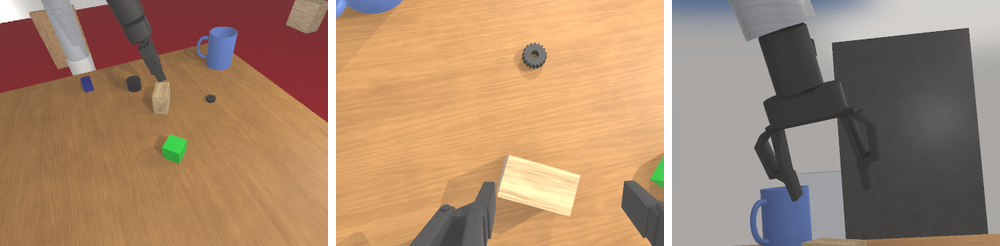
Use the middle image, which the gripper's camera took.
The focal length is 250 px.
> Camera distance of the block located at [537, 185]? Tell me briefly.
21.2 cm from the camera.
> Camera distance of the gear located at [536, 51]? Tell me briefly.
27.9 cm from the camera.
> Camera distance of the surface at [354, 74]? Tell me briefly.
28.0 cm from the camera.
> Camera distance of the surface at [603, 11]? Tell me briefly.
29.6 cm from the camera.
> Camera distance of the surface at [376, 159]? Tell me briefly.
26.8 cm from the camera.
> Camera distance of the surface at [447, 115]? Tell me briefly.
27.6 cm from the camera.
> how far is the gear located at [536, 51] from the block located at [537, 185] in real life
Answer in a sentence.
I get 14.8 cm.
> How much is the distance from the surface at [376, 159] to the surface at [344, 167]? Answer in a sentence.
They're about 3.1 cm apart.
